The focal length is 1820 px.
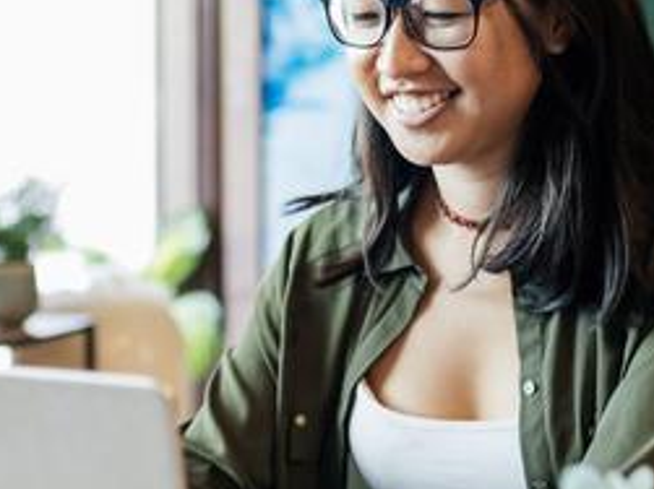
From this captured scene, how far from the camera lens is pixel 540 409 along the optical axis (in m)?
1.42

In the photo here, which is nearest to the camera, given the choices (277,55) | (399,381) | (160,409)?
(160,409)

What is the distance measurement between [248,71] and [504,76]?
3325 mm

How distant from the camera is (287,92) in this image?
4633 mm

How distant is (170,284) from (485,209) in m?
3.07

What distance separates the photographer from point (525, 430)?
1418 millimetres

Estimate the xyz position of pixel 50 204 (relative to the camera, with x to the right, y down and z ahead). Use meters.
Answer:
(-0.55, -0.08, 3.63)

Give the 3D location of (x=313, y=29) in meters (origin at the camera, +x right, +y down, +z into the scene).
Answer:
(-0.03, -0.54, 4.57)

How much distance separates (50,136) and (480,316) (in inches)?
115

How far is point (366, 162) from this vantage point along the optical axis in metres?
1.59

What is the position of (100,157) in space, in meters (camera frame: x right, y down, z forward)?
(-0.57, -0.22, 4.57)

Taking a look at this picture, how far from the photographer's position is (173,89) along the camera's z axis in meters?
4.78

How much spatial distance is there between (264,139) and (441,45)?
3358 millimetres

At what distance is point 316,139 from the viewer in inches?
182

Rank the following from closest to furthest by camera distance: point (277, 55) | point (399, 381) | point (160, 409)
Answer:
point (160, 409) → point (399, 381) → point (277, 55)

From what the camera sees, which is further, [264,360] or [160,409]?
[264,360]

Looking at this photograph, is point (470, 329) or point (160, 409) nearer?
point (160, 409)

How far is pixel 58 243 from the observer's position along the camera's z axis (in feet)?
13.5

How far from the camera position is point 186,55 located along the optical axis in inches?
187

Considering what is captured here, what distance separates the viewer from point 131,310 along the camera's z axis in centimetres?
398

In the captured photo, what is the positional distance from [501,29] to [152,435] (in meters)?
0.66

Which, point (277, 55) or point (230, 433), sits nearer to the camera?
point (230, 433)

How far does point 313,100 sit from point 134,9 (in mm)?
537
